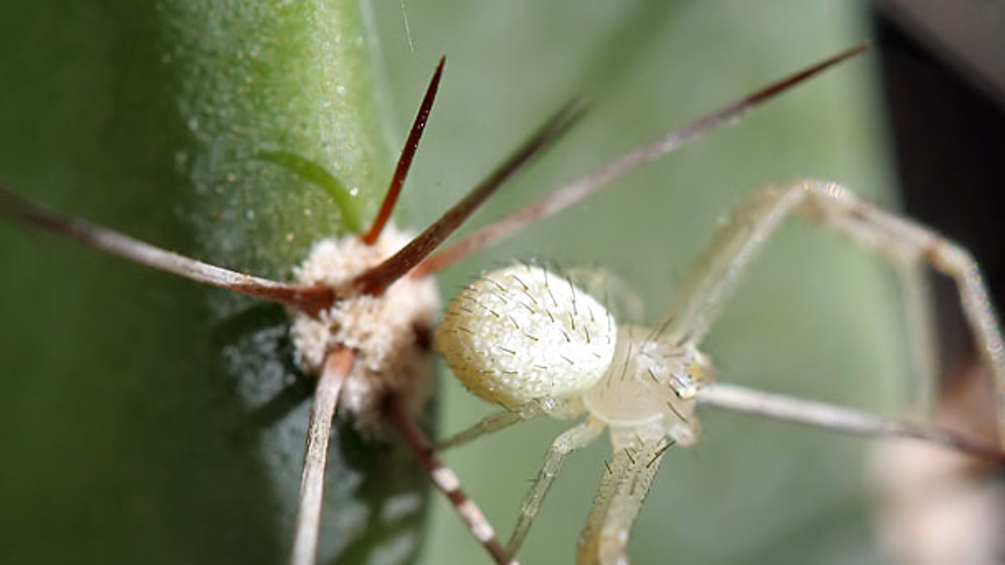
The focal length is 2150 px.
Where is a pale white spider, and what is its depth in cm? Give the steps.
Pixel: (663, 398)
Opposite edges: (509, 542), (891, 215)
Span in pixels = √((891 − 509)² + (542 − 215)²) = 503 px
True span ≈ 1.0 cm
Distance from the camera = focal length × true span ÷ span in pixels = 2150 × 1.0 ÷ 503 = 4.3 cm
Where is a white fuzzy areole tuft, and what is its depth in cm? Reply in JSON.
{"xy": [369, 329], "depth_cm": 3.8}
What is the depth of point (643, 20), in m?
0.048
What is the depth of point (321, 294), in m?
0.037
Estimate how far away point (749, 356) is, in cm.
5.4
